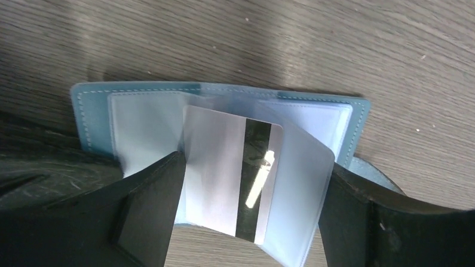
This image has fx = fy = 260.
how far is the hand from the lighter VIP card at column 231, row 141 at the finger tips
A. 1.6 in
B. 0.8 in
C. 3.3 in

B

